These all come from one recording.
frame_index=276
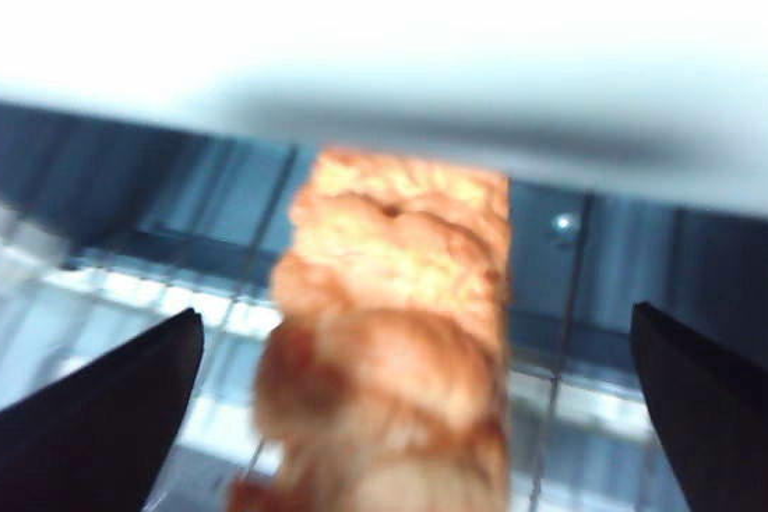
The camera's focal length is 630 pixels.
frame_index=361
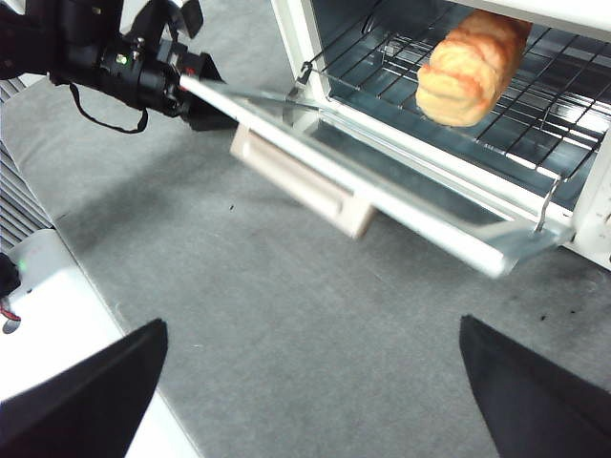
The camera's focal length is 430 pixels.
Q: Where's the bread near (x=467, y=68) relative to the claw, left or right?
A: right
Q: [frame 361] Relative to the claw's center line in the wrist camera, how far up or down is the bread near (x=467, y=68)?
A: 67 mm up
